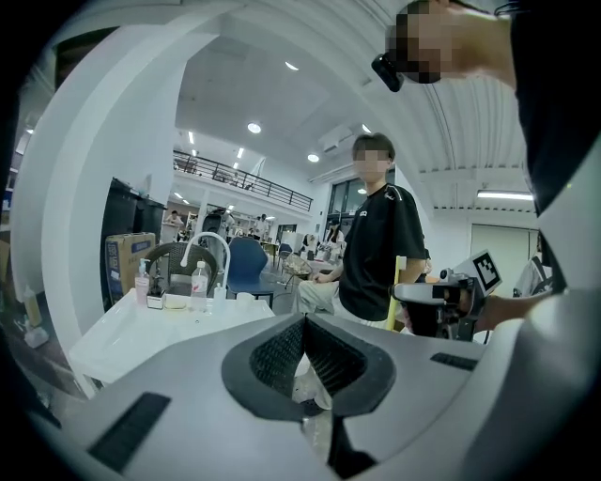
the surface at 207,302 depth (m): 0.6
camera-to-surface at 197,157 distance (m): 4.4
spatial distance the surface at 226,174 to the surface at 195,191 (m): 1.5
